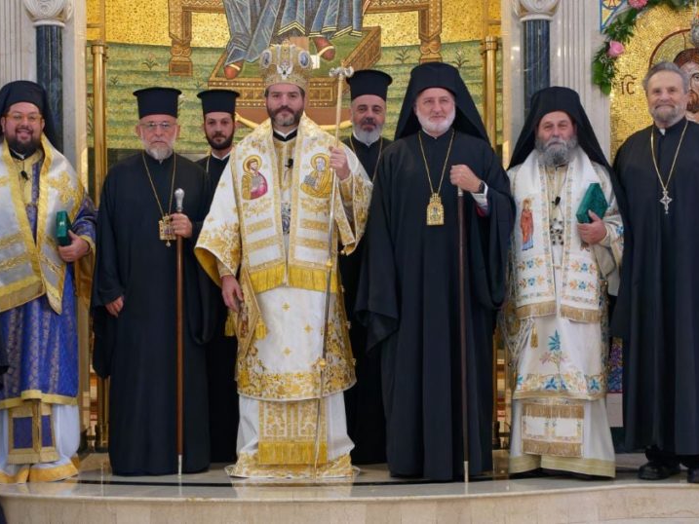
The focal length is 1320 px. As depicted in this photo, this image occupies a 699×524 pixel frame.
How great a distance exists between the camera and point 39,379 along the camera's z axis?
24.2ft

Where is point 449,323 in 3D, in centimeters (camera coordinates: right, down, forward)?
(55, 34, 730)

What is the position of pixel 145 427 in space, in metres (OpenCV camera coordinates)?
(-1.17, 0.95, 7.54)

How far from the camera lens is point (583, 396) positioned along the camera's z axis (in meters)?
7.21

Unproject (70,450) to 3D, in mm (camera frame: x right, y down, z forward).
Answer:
(-1599, 1083, 7536)

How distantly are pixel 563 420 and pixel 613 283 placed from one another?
0.85 m

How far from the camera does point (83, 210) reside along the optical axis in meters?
7.72

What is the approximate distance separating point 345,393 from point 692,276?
220cm

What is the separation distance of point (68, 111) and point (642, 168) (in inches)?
142

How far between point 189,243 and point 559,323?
2.16 metres

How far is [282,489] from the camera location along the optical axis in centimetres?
692

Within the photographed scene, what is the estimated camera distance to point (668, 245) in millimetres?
7340

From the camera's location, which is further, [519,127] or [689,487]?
[519,127]

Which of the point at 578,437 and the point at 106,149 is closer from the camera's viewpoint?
the point at 578,437

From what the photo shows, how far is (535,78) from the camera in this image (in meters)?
8.43

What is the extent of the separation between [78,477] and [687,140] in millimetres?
3902

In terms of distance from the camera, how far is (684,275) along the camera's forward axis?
7.24m

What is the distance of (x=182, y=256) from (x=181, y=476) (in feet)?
4.13

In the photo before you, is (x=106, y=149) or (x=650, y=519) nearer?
(x=650, y=519)

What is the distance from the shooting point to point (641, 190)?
7.40 meters

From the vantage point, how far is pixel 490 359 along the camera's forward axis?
7.46 metres
